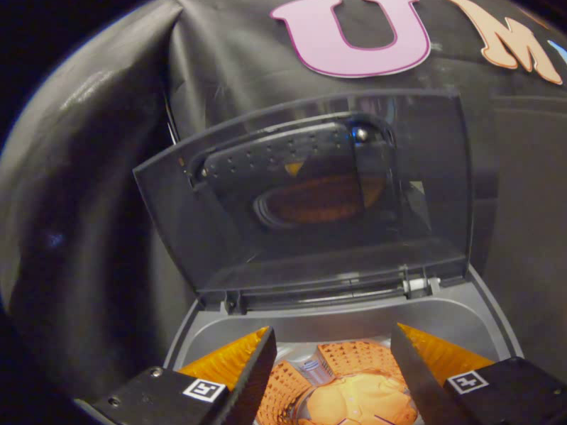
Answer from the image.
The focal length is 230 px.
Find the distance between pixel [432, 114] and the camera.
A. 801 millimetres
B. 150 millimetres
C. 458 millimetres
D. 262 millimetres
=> B.
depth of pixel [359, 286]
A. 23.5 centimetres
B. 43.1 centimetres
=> A.
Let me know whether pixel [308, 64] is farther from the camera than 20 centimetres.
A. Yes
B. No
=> A.
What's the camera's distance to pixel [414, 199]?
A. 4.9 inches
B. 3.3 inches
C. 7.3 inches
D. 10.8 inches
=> C.
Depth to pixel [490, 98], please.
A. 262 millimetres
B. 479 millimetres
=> A.
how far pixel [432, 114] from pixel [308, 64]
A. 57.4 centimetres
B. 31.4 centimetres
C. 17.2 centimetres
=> B.
